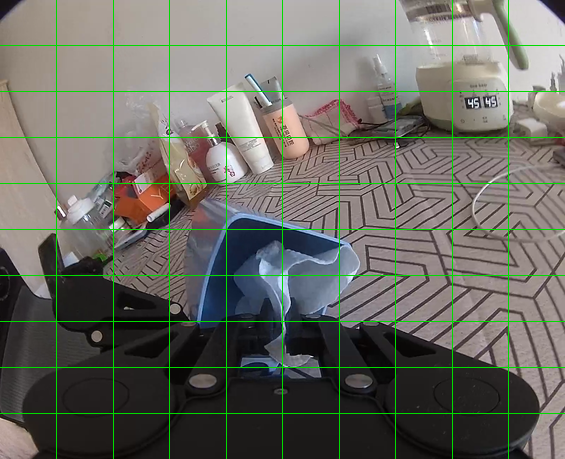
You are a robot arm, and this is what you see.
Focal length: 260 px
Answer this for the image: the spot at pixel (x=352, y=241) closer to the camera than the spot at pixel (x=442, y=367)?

No

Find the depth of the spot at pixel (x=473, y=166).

9.1in

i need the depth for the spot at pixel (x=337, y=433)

1.6in

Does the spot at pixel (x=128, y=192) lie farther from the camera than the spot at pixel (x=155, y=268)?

Yes

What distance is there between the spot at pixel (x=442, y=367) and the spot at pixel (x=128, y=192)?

24.9in

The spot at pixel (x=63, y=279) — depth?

5.1in

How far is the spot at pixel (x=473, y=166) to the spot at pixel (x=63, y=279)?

15.5in

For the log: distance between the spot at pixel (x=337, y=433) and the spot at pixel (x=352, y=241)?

7.8in

